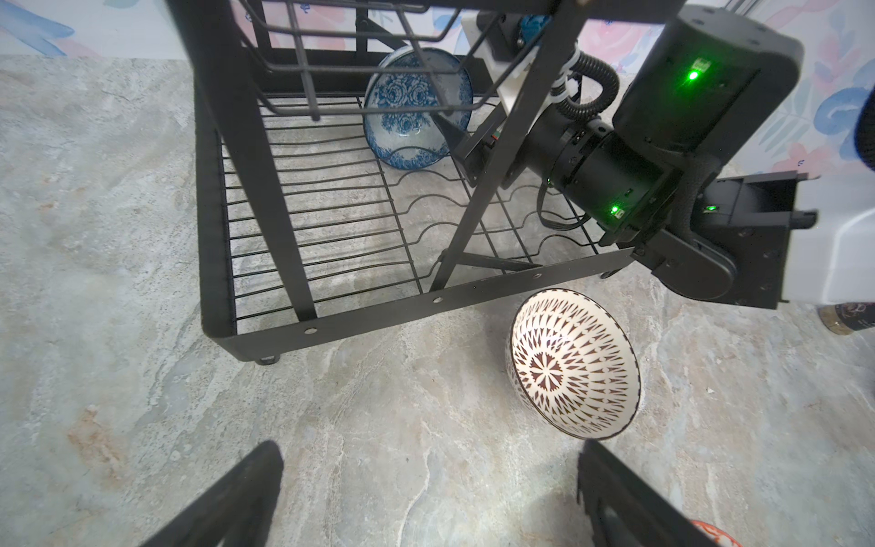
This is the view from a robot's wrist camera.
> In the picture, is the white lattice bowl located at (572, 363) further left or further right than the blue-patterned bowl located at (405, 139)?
Right.
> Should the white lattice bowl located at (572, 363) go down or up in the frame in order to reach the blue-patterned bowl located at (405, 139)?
Up.
